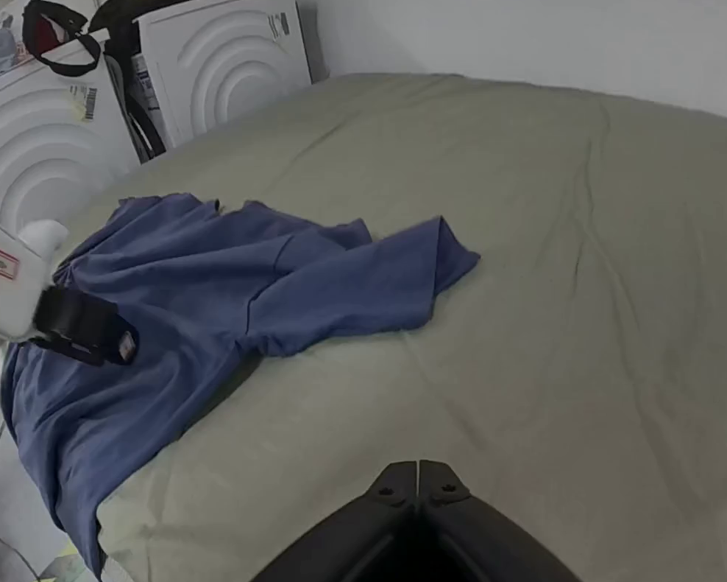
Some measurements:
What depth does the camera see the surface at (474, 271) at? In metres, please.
Estimated at 0.359 metres.
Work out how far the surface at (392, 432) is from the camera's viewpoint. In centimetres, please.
The surface at (392, 432) sits about 25.5 centimetres away.
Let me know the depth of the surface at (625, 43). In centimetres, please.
That's 76.4 centimetres.
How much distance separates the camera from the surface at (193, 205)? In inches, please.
Looks like 22.6 inches.
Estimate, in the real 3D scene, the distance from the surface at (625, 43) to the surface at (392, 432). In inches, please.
Estimated: 41.6 inches.
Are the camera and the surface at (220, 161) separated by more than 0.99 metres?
No
